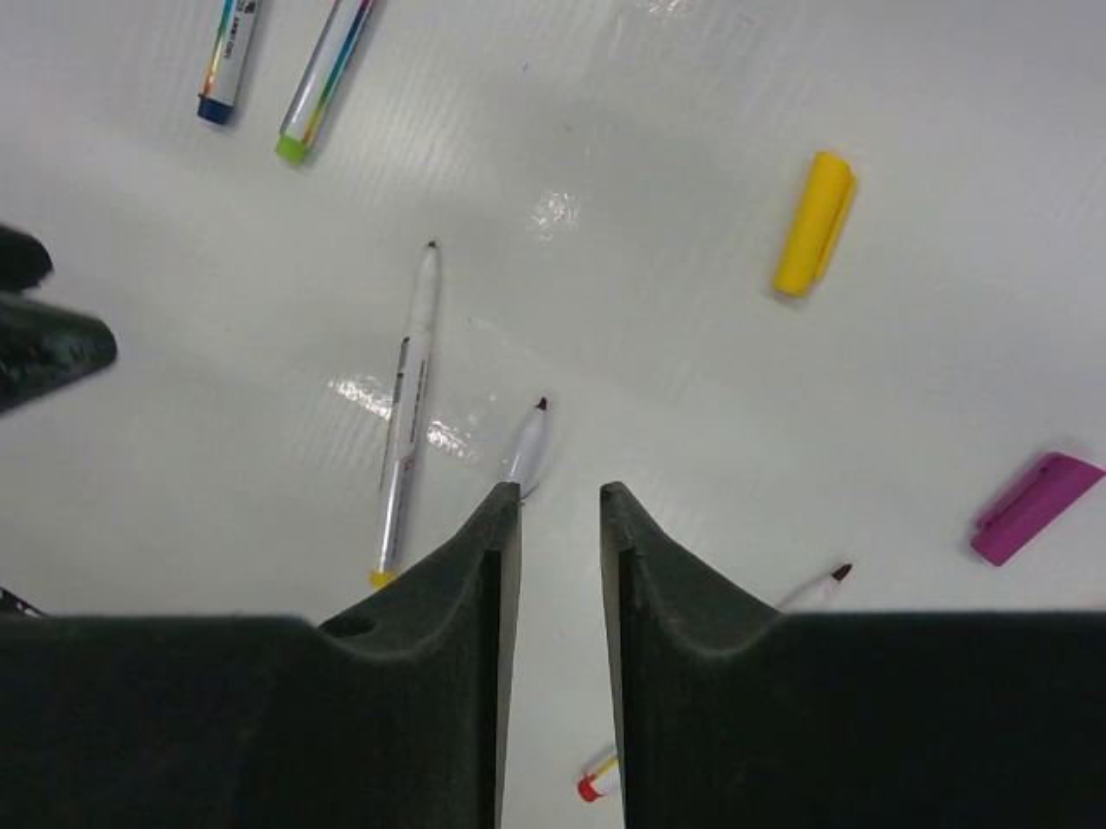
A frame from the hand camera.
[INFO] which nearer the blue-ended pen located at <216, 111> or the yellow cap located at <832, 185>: the yellow cap
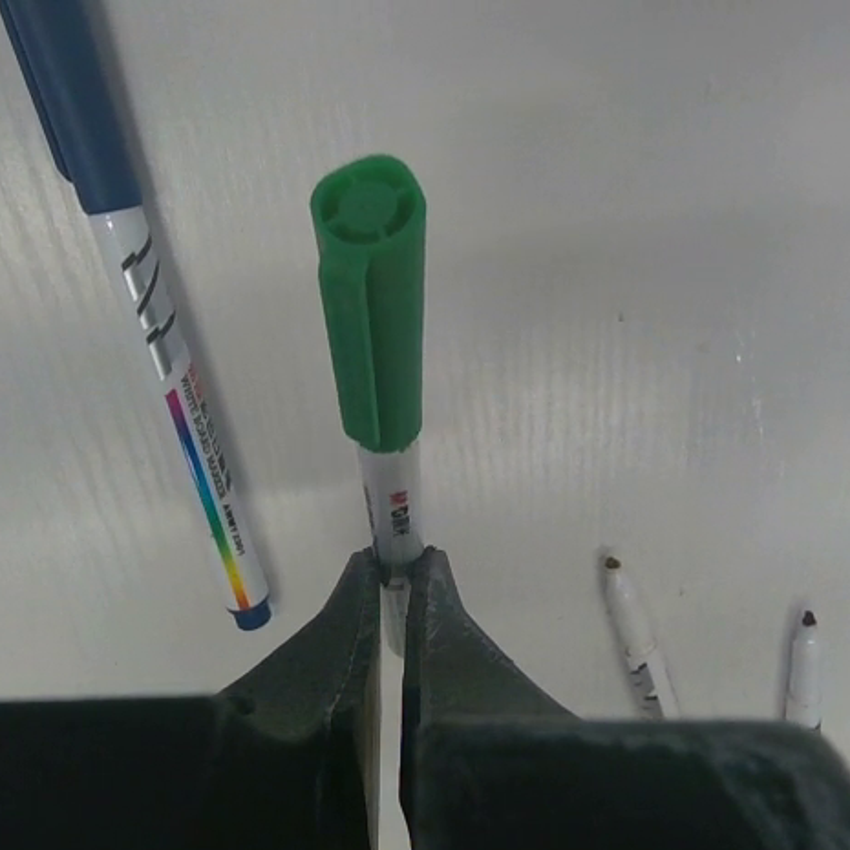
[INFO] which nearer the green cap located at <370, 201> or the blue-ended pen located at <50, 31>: the green cap
